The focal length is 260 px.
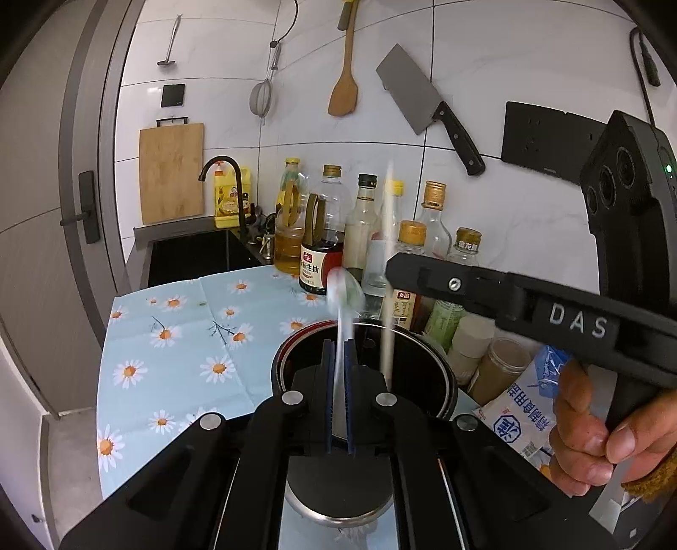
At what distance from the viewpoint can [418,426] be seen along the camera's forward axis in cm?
6.5

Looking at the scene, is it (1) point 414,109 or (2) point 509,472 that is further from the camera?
(1) point 414,109

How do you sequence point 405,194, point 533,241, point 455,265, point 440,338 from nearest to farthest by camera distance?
point 455,265 → point 533,241 → point 440,338 → point 405,194

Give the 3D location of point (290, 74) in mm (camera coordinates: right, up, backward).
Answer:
(-160, 678, -638)

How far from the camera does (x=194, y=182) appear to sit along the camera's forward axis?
0.827 m

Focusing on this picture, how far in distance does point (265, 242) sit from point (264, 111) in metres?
0.492

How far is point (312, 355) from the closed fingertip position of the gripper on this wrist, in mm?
49

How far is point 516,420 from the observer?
0.230 metres

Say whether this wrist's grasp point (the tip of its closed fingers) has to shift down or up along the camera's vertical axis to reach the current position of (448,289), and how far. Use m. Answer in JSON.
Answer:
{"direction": "up", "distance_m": 0.032}

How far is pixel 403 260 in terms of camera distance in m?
0.130

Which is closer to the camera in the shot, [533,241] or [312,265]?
[533,241]

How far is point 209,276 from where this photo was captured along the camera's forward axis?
56.3 centimetres

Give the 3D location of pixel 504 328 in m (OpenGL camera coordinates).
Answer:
(0.054, -0.015, -0.074)

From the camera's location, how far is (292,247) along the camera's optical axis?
1.917 ft

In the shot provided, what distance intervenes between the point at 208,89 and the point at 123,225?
60.8 centimetres

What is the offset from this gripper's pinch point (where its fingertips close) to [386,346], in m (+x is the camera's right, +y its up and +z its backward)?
(0.034, -0.011, -0.055)

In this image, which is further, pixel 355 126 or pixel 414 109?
pixel 355 126

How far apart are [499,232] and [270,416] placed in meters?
0.355

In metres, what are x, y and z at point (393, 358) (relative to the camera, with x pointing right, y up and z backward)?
(0.040, -0.056, -0.186)

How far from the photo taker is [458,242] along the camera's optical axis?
309 mm

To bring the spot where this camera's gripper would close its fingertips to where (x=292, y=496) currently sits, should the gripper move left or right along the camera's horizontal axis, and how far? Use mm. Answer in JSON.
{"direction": "left", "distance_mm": 44}

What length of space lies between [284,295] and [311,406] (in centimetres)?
45.7

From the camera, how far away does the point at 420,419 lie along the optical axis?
2.66 inches

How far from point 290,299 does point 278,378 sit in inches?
15.21

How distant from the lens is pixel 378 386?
0.088 metres

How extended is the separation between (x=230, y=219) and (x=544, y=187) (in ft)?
3.171

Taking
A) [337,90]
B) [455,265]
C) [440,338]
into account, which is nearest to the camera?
[455,265]
